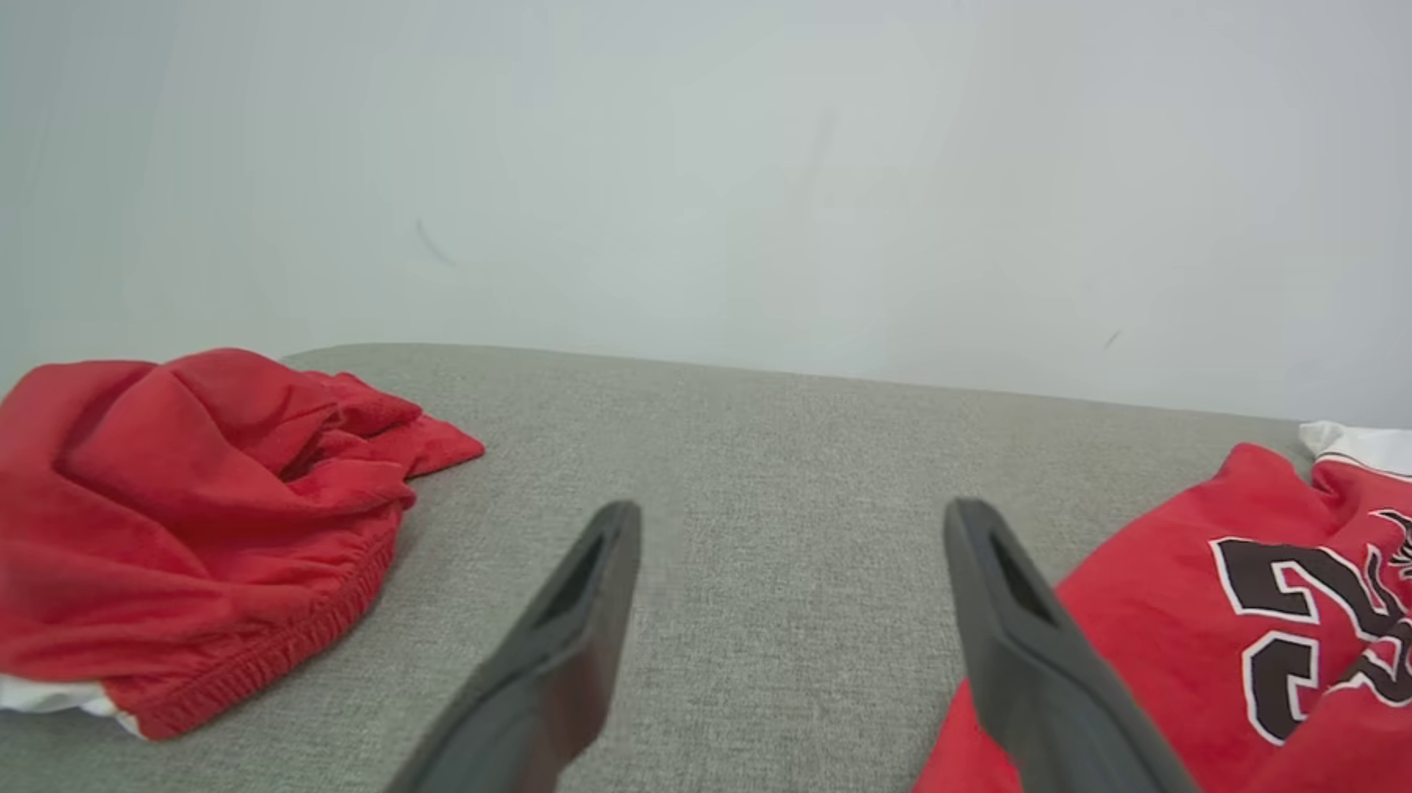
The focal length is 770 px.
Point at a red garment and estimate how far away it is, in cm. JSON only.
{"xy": [166, 551], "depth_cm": 20.3}
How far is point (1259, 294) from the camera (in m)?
0.610
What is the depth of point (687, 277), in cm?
61.2
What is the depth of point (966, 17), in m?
0.531
